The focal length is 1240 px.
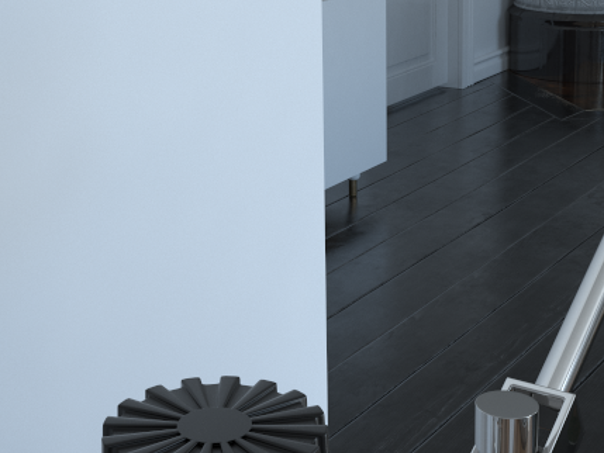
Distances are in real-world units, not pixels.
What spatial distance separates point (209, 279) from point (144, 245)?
0.06 m

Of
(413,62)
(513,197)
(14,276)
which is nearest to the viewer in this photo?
(14,276)

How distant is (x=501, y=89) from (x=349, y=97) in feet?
6.89

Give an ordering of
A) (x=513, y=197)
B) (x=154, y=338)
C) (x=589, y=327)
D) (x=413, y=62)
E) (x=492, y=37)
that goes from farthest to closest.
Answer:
(x=492, y=37), (x=413, y=62), (x=513, y=197), (x=154, y=338), (x=589, y=327)

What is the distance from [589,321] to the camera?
0.29 metres

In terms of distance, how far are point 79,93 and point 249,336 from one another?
0.19 m

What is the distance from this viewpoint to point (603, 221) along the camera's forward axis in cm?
406

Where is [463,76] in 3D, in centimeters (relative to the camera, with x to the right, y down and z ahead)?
(78, -72, 598)

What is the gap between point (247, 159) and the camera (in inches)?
24.6

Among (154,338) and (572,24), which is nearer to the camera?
(154,338)

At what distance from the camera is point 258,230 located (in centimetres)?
64

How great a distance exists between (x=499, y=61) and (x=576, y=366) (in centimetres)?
616

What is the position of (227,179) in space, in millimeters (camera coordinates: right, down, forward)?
(-37, -23, 613)

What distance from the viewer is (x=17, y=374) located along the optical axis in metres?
0.51

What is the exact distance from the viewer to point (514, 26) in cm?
626

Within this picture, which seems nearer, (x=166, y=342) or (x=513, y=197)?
(x=166, y=342)

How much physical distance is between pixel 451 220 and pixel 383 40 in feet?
2.13

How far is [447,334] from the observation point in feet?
10.6

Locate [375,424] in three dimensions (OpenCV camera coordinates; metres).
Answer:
(0.16, 0.42, 2.77)

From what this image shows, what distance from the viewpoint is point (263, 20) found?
0.62m

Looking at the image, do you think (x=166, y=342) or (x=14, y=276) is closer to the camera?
(x=14, y=276)

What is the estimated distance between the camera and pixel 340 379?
2.98 meters

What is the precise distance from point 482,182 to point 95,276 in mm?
4025
